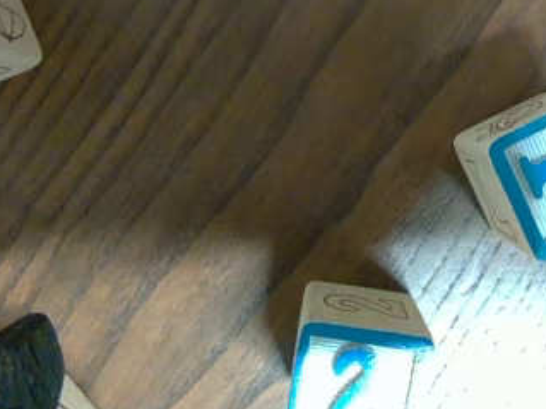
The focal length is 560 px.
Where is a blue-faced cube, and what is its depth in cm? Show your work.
Pixel: (362, 344)
Endpoints: (295, 364), (411, 381)
Size in the image = sqrt((411 - 295)**2 + (381 - 364)**2) = 117 px
Actual size ~ 2.6 cm
Depth = focal length * actual size / size in the image = 560 * 2.6 / 117 = 12.4 cm
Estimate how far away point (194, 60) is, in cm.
14.6
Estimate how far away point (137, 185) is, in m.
0.148
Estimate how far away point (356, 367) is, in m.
0.120
